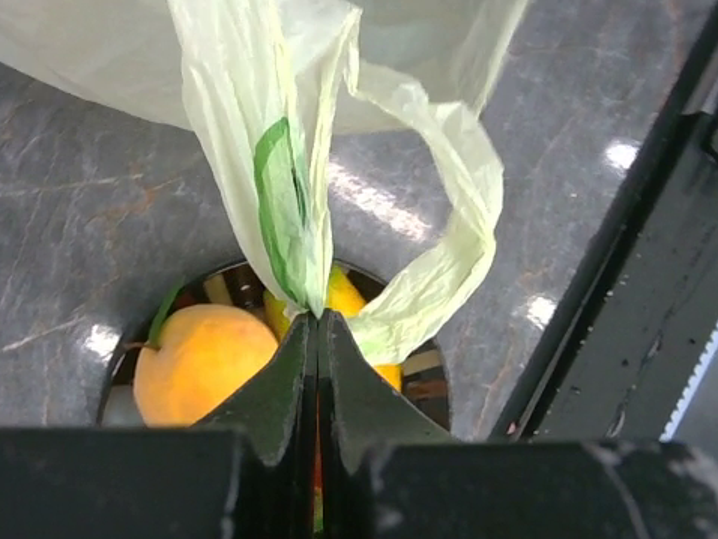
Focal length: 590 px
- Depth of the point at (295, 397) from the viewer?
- The camera sees the point at (295, 397) at a depth of 9.2 centimeters.
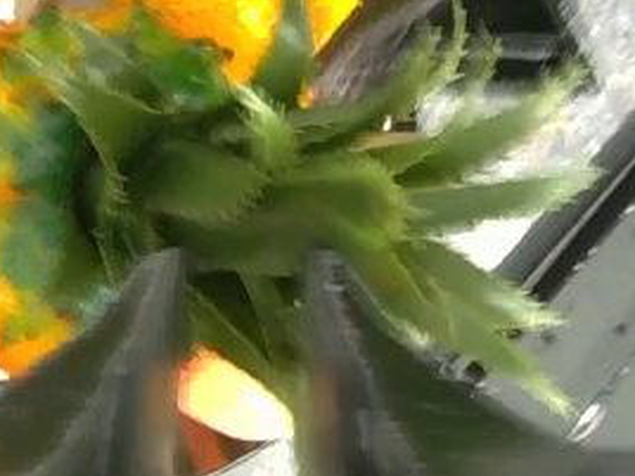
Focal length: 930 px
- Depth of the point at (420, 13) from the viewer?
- The camera sees the point at (420, 13) at a depth of 20.6 centimeters.
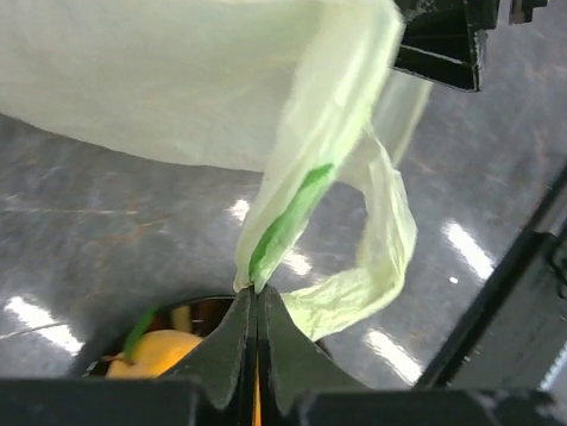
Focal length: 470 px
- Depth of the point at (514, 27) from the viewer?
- The camera sees the point at (514, 27) at a depth of 48.1 centimeters.
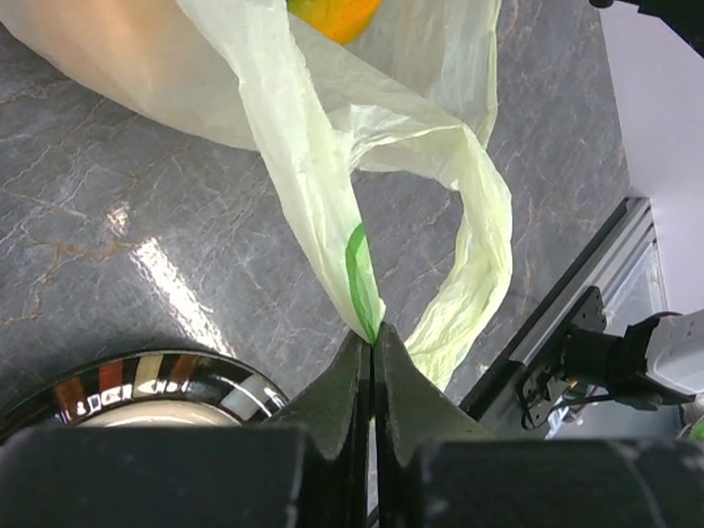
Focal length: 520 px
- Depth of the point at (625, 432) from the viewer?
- The camera sees the point at (625, 432) at a depth of 76.0 centimeters.
